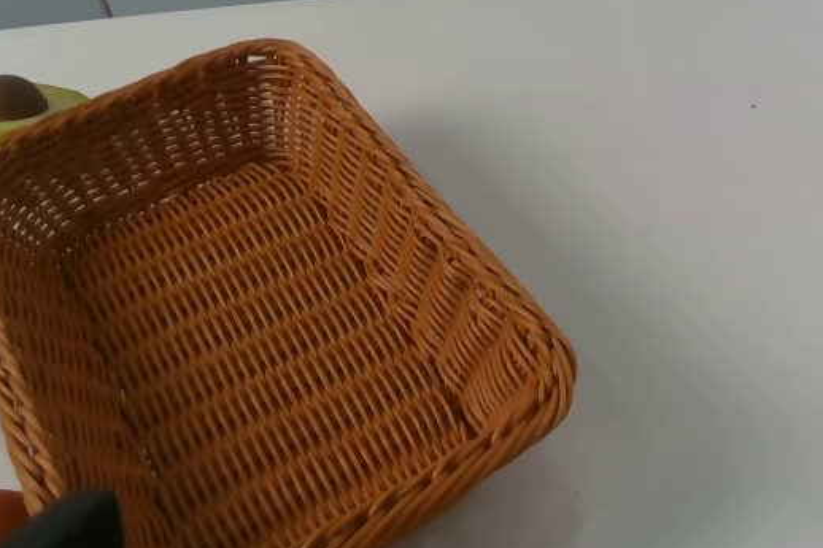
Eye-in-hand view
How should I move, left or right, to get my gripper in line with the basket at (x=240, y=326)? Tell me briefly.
Going by the photo, left.
